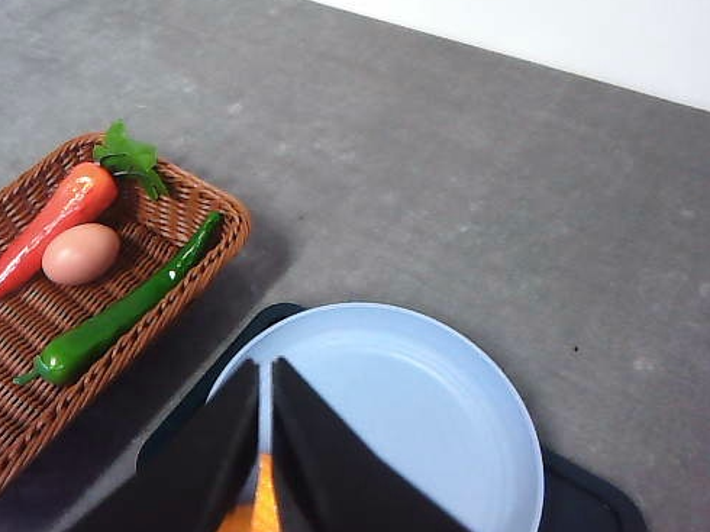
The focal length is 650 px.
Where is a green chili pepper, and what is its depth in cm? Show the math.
Location: (65, 358)
Opposite edges: (45, 377), (219, 214)
Size in pixels = √((219 - 45)² + (377 - 214)²) = 238 px
Actual size ≈ 16.4 cm
Distance from the camera = focal length × actual size / size in pixels = 650 × 16.4 / 238 = 44.8 cm
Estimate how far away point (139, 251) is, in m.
0.536
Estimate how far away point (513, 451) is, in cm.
38.4
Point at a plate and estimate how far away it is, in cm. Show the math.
Location: (413, 387)
Opposite edges: (271, 326), (542, 477)
Size in pixels = √((542 - 271)² + (477 - 326)²) = 310 px
Actual size ≈ 18.4 cm
Distance from the camera = focal length × actual size / size in pixels = 650 × 18.4 / 310 = 38.6 cm
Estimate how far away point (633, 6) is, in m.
0.574
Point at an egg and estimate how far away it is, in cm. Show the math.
Location: (81, 251)
Opposite edges: (44, 254), (118, 254)
Size in pixels = 118 - 44 = 74 px
Actual size ≈ 5.4 cm
Distance from the camera = focal length × actual size / size in pixels = 650 × 5.4 / 74 = 47.4 cm
